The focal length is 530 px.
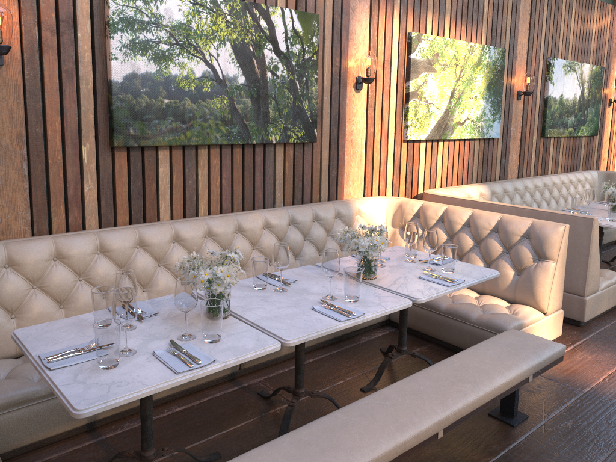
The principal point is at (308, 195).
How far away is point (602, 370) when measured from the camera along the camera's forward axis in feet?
11.1

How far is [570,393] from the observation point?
308 centimetres

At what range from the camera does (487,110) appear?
5.85 metres

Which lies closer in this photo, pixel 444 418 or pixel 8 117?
pixel 444 418

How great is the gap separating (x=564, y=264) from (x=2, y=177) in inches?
141

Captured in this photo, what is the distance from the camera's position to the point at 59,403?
2491mm

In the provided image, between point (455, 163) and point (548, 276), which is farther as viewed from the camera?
point (455, 163)

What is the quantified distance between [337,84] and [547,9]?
3.68 m

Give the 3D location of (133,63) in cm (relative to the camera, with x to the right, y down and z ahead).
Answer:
(-107, -80, 325)

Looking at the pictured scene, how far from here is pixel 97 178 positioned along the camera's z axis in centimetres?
330

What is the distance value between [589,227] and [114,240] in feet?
10.9

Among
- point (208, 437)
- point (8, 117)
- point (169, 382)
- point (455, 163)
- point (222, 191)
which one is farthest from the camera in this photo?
point (455, 163)

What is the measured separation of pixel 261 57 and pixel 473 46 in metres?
2.71

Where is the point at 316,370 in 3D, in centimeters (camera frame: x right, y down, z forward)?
(5, 109, 330)

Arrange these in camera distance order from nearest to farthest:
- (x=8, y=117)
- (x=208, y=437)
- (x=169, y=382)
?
(x=169, y=382)
(x=208, y=437)
(x=8, y=117)

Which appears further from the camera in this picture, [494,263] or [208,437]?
[494,263]

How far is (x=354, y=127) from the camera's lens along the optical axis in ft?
15.3

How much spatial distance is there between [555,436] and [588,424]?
25 centimetres

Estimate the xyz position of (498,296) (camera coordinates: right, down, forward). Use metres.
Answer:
(1.37, 0.73, 3.82)

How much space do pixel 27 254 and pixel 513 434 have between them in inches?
106

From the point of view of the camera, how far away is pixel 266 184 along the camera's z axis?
13.4 feet

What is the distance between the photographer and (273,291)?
2.71 meters

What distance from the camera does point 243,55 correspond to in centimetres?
374
